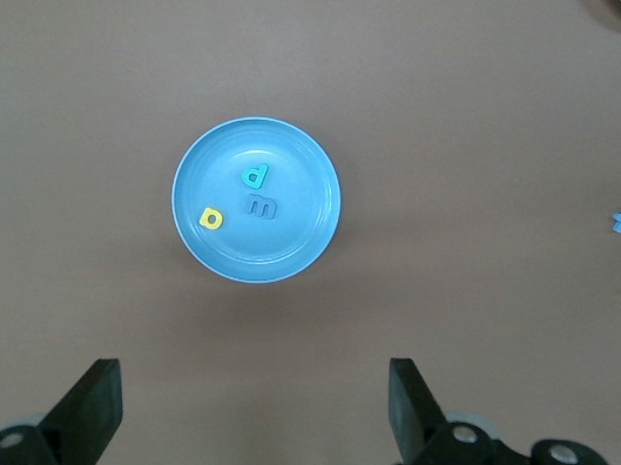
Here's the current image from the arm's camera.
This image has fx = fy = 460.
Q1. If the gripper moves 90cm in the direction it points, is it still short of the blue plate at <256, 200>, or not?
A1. No

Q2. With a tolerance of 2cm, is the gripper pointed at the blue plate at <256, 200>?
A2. No

